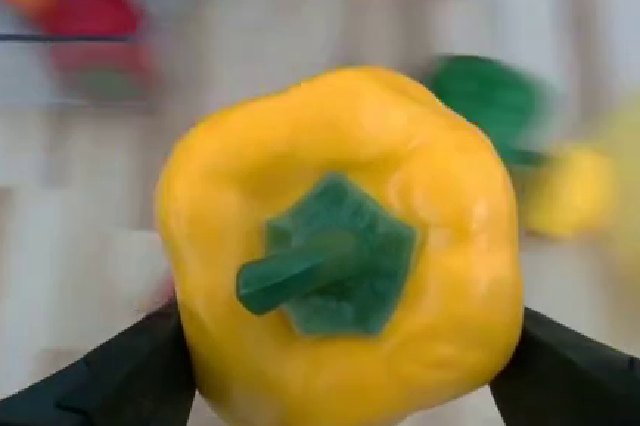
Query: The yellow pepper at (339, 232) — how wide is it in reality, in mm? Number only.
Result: 60
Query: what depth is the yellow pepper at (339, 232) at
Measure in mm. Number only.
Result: 78
